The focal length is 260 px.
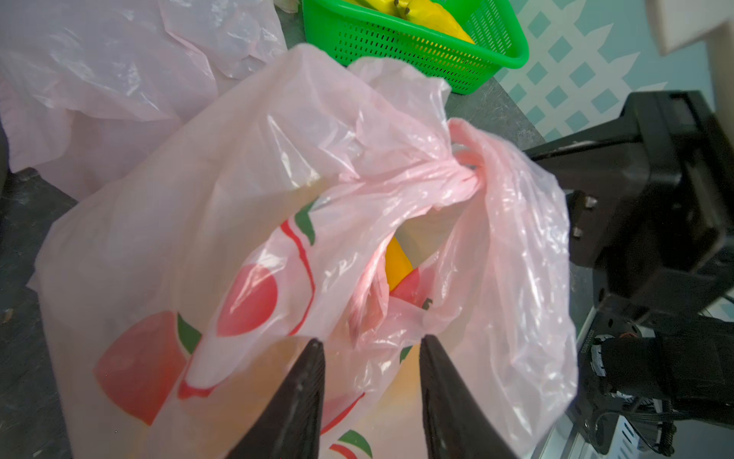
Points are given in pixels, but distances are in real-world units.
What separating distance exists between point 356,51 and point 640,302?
38.0 centimetres

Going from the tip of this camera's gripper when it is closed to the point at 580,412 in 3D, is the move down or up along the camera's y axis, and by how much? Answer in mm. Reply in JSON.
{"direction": "down", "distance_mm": 159}

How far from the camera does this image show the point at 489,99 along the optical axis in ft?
1.654

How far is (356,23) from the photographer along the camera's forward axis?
318 mm

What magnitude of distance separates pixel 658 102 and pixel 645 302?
0.096m

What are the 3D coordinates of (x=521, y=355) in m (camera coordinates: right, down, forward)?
(0.059, 0.049, 0.101)

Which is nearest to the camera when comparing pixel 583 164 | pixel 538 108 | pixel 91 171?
pixel 583 164

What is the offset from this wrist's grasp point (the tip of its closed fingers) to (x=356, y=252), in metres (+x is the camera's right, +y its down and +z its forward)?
(-0.005, -0.040, 0.000)

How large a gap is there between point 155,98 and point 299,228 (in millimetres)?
127

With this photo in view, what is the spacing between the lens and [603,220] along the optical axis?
127 millimetres

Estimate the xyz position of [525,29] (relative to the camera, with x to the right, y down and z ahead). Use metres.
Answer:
(0.311, -0.364, 0.515)

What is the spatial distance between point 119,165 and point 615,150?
283 millimetres

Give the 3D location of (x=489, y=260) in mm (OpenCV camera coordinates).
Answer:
(49, 14, 105)

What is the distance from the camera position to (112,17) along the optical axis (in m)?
0.128

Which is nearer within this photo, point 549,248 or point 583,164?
point 549,248

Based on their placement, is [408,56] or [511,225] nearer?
[511,225]

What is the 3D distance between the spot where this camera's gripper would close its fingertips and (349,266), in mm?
36

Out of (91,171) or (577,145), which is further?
(91,171)

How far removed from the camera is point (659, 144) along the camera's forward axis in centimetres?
11.5

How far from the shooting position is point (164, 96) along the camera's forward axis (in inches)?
5.82

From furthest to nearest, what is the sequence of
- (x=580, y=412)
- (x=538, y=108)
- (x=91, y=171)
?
(x=538, y=108), (x=580, y=412), (x=91, y=171)

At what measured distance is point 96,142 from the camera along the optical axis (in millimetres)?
150

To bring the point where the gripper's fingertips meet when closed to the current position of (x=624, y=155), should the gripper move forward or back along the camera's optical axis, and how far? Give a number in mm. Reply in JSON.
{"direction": "forward", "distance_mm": 20}

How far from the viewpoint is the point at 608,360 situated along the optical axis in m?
0.325

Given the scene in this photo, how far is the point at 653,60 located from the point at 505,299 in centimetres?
56.8

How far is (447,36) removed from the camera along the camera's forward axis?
1.094 feet

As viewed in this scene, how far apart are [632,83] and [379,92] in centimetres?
57.2
